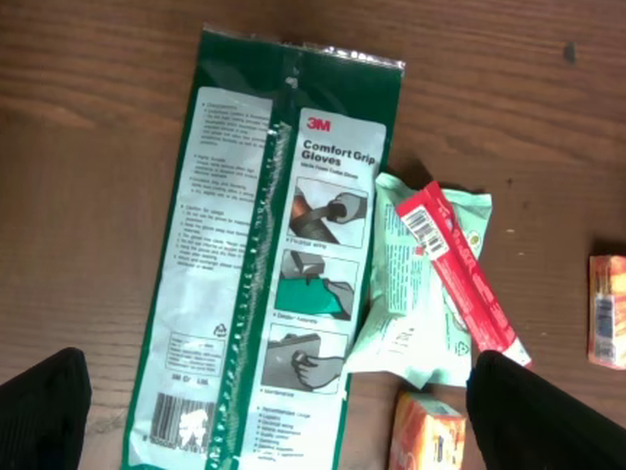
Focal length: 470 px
Prompt: With columns numbered from the left edge, is the column shift that would bring the pale green pouch to the centre positive or negative?
Response: Negative

Prompt: If fog creeps into the image from the bottom edge, which of the pale green pouch or the red stick packet at column 427, row 216 is swallowed first?
Response: The pale green pouch

Prompt: Using clock directions with 12 straight ahead, is the pale green pouch nearer 9 o'clock or 3 o'clock for someone in front of the camera facing it?
Response: 9 o'clock

